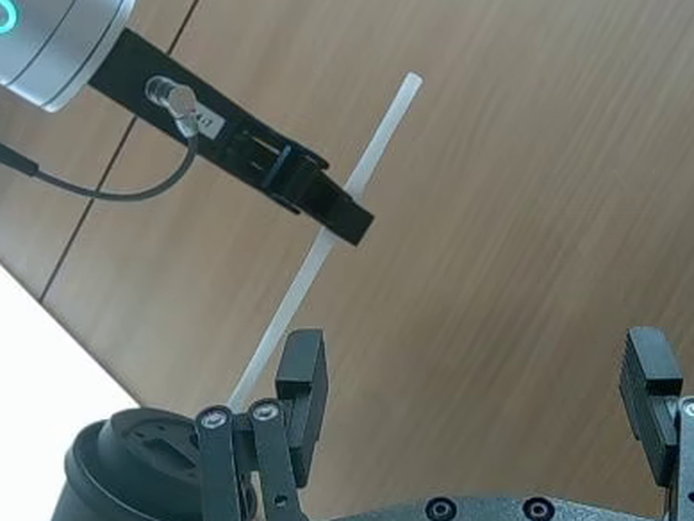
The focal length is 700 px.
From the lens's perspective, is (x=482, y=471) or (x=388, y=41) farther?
(x=388, y=41)

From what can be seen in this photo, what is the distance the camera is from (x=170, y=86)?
0.853 feet

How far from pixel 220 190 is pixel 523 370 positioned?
12.23 inches

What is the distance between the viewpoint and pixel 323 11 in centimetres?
59.1

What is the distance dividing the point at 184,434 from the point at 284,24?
0.392 metres

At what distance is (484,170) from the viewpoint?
1.558 ft

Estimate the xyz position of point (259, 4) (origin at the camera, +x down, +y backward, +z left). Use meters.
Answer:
(-0.229, -0.637, 0.077)

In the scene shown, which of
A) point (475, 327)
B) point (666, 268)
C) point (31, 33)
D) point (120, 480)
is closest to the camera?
point (31, 33)

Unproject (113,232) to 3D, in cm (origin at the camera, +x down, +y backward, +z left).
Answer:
(-2.6, -68.1, 21.5)

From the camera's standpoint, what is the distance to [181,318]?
1.991 ft

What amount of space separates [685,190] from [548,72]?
0.126 metres

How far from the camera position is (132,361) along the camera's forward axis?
628mm

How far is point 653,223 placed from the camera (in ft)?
1.326

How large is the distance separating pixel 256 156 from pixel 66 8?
0.086 m

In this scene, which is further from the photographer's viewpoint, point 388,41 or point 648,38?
point 388,41

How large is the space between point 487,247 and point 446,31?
0.171m

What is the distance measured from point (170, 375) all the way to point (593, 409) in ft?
1.148

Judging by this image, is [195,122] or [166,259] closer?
[195,122]

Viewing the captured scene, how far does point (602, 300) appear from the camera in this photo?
41.3cm

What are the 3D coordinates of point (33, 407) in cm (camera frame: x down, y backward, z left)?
(10.5, -52.9, 22.2)

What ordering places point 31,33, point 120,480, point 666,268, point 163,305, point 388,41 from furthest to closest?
point 163,305 > point 388,41 > point 666,268 > point 120,480 > point 31,33

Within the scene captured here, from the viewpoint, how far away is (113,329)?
0.651 meters

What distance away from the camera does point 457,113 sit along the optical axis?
0.496 m
